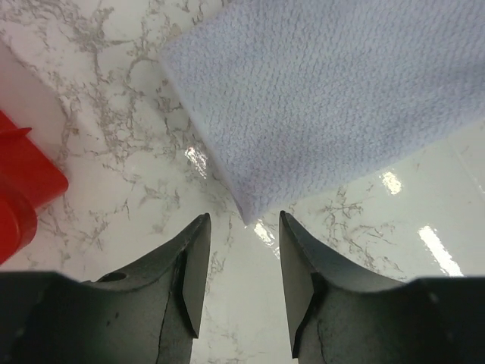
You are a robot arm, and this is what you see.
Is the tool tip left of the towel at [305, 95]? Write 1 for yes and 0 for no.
1

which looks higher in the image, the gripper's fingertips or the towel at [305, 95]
the towel at [305, 95]

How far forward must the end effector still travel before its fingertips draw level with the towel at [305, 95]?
79 mm

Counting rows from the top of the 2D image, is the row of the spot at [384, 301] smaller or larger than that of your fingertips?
larger

